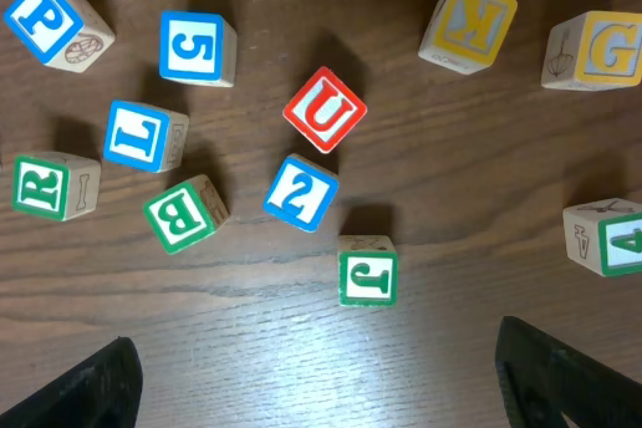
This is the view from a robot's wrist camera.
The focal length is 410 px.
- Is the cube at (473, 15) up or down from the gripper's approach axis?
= up
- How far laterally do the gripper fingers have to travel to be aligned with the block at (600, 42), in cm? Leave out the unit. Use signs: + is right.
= 13.2
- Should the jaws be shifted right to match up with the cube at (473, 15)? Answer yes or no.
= yes
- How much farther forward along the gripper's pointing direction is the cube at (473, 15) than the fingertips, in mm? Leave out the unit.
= 130
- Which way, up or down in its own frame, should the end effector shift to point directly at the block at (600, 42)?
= up
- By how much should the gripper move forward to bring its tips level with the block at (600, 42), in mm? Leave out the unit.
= 124
